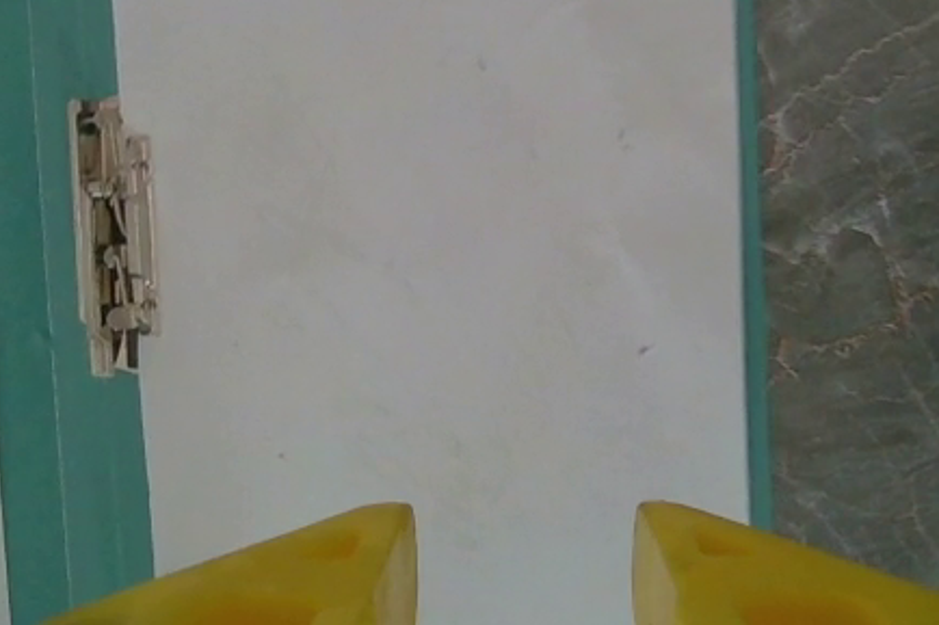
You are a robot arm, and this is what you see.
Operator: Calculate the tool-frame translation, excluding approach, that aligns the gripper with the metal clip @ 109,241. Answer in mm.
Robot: Left by 148 millimetres, down by 64 millimetres.
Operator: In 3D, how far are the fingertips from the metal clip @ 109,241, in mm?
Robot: 256 millimetres.
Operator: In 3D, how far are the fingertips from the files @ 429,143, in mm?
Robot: 168 millimetres.
